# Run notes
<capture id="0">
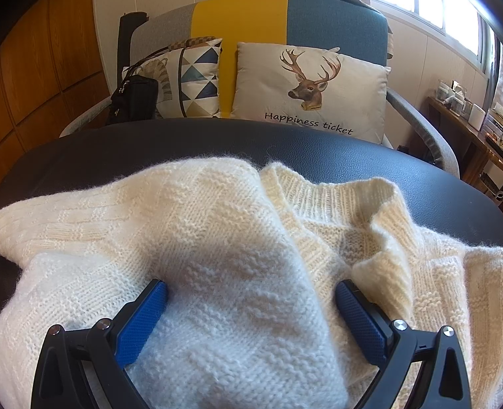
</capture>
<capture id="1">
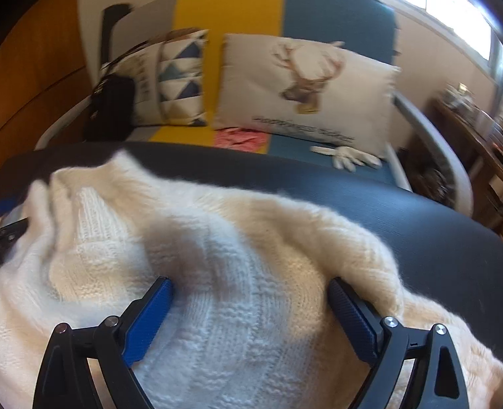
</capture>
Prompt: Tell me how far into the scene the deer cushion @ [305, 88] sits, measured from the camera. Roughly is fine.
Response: 0.43 meters.

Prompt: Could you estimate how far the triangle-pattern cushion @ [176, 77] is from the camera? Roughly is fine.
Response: 0.49 meters.

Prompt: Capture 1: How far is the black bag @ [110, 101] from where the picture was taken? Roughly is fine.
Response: 0.45 meters.

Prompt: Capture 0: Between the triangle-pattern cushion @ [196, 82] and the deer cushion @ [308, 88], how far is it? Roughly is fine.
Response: 0.36 meters.

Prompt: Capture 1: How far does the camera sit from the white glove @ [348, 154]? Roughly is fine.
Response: 0.49 meters.

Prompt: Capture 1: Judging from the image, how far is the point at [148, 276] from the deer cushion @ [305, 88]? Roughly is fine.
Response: 0.50 meters.

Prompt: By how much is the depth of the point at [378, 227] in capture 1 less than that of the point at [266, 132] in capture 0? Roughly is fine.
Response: 0.10 meters.

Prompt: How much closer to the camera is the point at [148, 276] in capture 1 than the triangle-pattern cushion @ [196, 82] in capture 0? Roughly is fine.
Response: 0.46 meters.

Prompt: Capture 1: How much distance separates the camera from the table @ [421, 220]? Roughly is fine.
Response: 0.15 meters.

